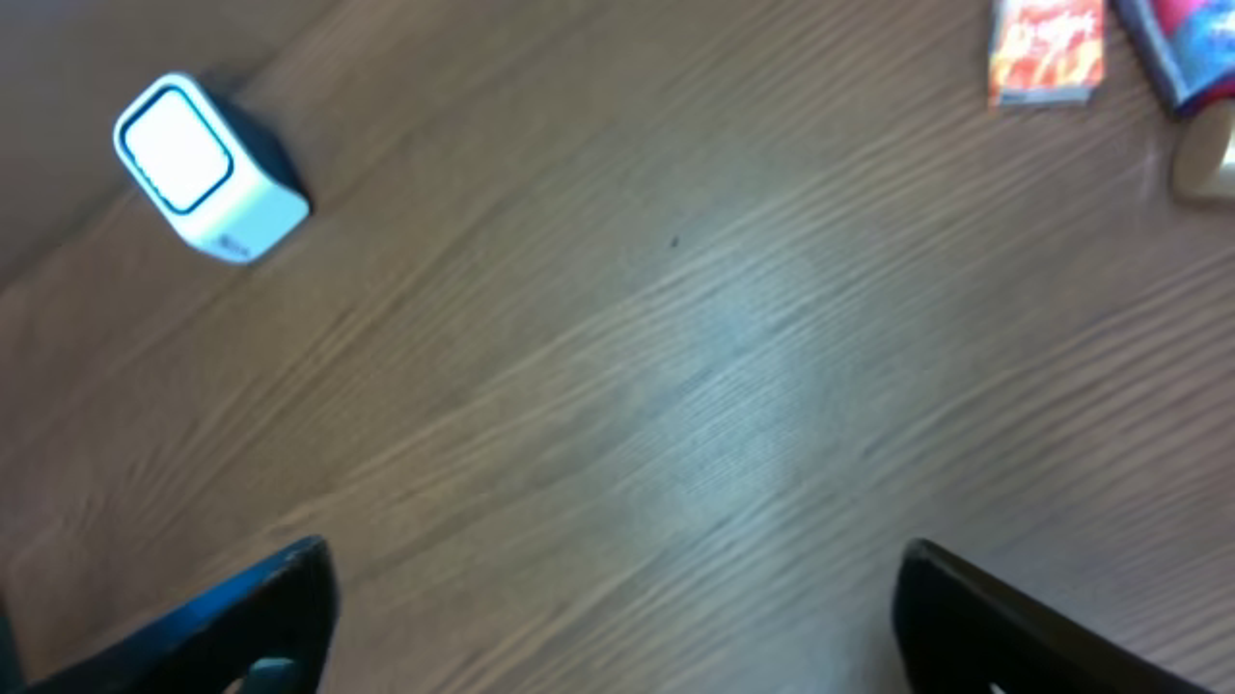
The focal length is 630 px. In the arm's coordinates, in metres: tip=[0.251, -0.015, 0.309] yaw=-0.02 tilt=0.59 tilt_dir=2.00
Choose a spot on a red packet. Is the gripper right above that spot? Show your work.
Red packet: pixel (1048, 60)
Spot straight below the gripper: (756, 446)
Error right in the picture ~ 0.170 m
Error up in the picture ~ 0.221 m
Picture right, in the arm's axes = (cos(yaw), sin(yaw)) = (cos(-0.02), sin(-0.02)) = (1.000, -0.020)
Picture up, in the arm's axes = (-sin(yaw), cos(yaw)) = (0.020, 1.000)
Move = error right * picture right + error up * picture up = 0.170 * (1.000, -0.020) + 0.221 * (0.020, 1.000) = (0.174, 0.218) m
New position = tip + move = (0.251, -0.015) + (0.174, 0.218) = (0.425, 0.203) m
Length of the move = sqrt(0.174**2 + 0.218**2) = 0.279 m
Lined up (within 0.02 m)? 0.279 >= 0.02, so no
